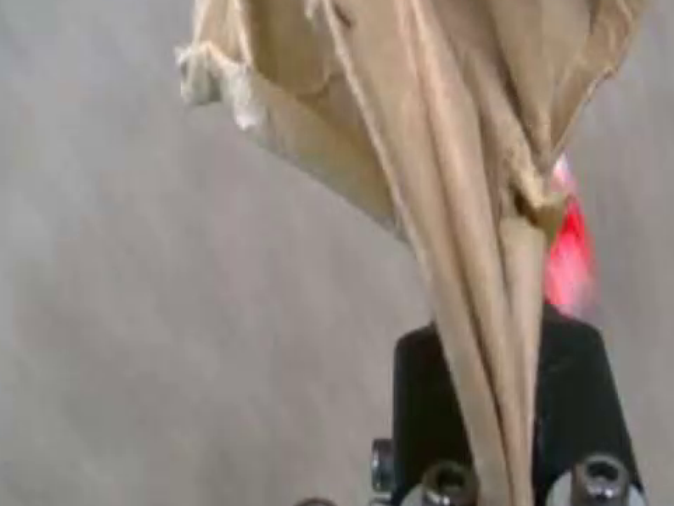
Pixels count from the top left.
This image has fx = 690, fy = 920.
Tell me how far into the scene pixel (60, 167) sits, measured from the camera.
A. 31.5 cm
B. 93.6 cm
C. 54.3 cm
D. 161.2 cm
C. 54.3 cm
Give me the depth of pixel (219, 128).
A. 75.6 cm
B. 37.3 cm
C. 26.2 cm
D. 53.1 cm
D. 53.1 cm
Quick check: how far is pixel (139, 42) from pixel (258, 317)?
A. 11.3 cm
B. 23.4 cm
C. 5.5 cm
B. 23.4 cm
Depth estimate for pixel (653, 70), please.
A. 85.1 cm
B. 47.6 cm
B. 47.6 cm
Which is closest to the camera between pixel (139, 42) and pixel (258, 317)?
A. pixel (139, 42)
B. pixel (258, 317)
B. pixel (258, 317)
Estimate depth: pixel (7, 159).
A. 55.8 cm
B. 106.6 cm
C. 203.5 cm
D. 388.7 cm
A. 55.8 cm
Along the viewing direction, how far away is pixel (41, 363)?
A. 47.1 cm
B. 14.5 cm
C. 26.2 cm
A. 47.1 cm
